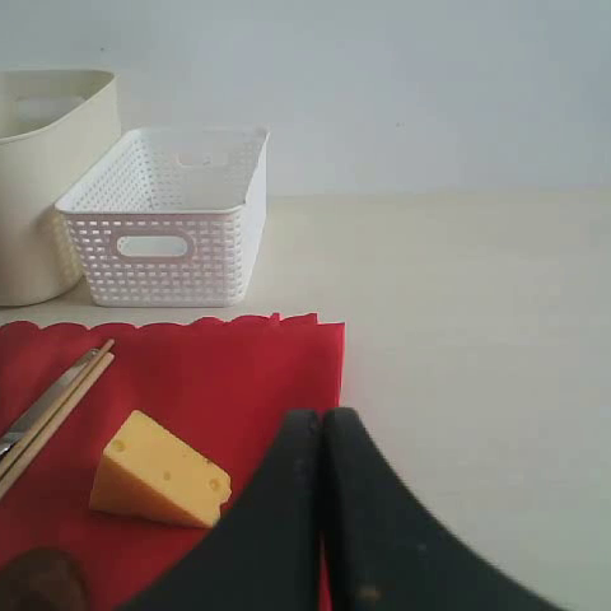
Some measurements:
- I need the offset from my fingertips to the cheese along my own left/right, up/down and forward/back axes. Reply in plain English.
- 7.9 cm to the left, 13.3 cm down and 17.2 cm forward, gripper frame.
